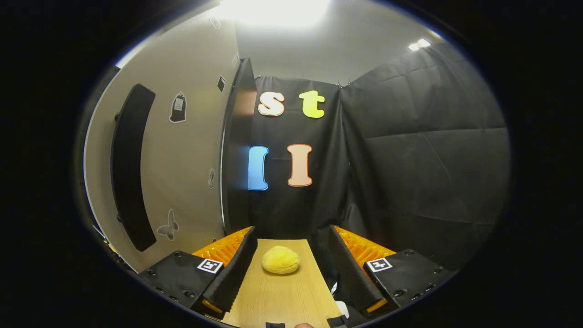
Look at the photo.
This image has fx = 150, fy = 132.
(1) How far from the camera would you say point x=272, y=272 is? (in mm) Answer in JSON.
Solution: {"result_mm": 427}
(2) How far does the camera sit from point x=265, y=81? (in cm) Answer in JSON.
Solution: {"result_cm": 91.9}
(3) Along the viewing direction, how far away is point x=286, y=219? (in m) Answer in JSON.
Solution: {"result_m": 0.905}
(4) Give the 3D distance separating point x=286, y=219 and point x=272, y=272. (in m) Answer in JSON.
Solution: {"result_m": 0.486}
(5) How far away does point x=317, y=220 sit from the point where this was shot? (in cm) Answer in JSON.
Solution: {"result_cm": 93.1}
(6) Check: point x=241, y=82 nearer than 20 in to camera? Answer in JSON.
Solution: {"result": true}
